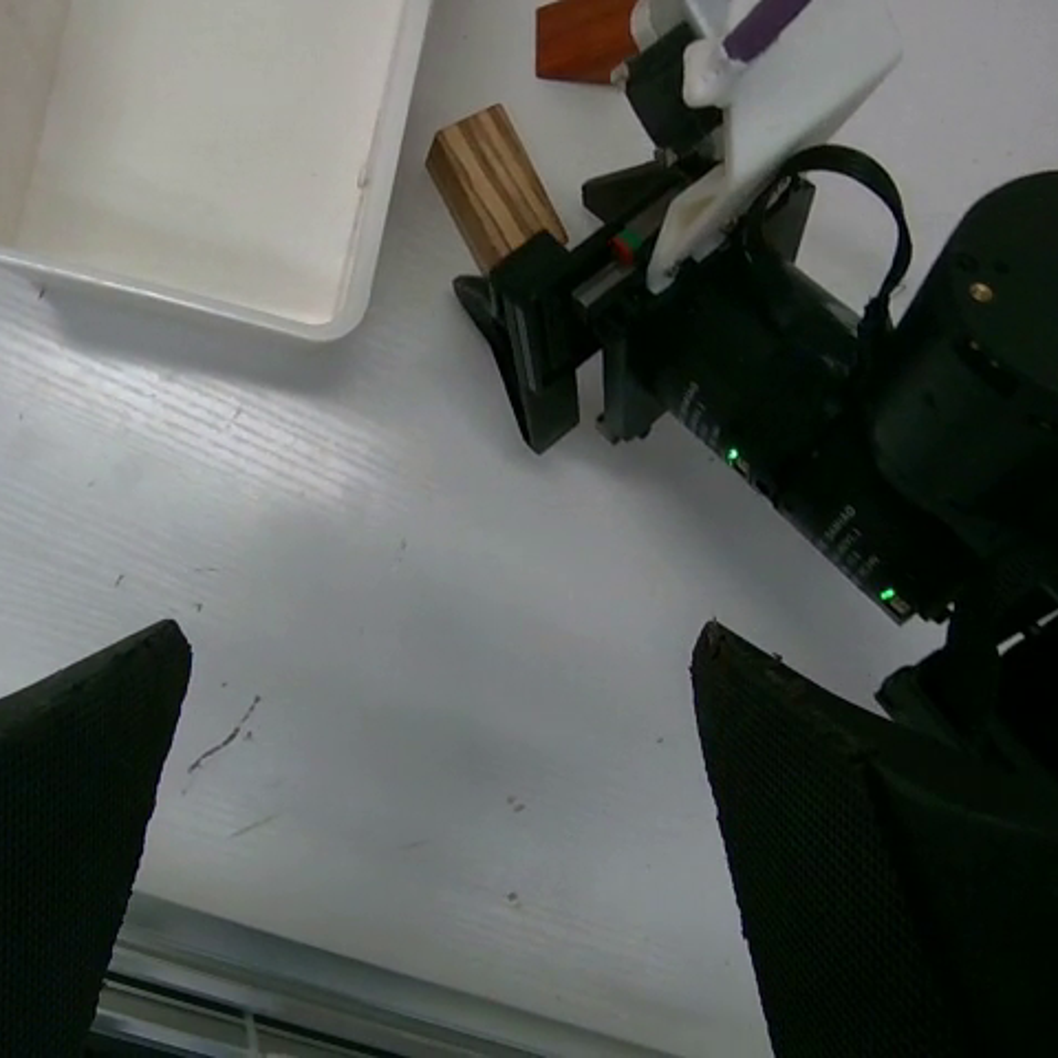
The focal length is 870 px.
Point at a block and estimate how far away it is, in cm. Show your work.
Position in the image: (481, 166)
Opposite edges: (452, 213), (535, 171)
Size in pixels = √((535 − 452)² + (213 − 171)²) = 93 px
True size ≈ 3.6 cm
Distance = focal length × true size / size in pixels = 870 × 3.6 / 93 = 33.7 cm
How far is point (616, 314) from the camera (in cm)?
24.3
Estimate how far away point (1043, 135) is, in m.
0.41
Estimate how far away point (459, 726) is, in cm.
36.5
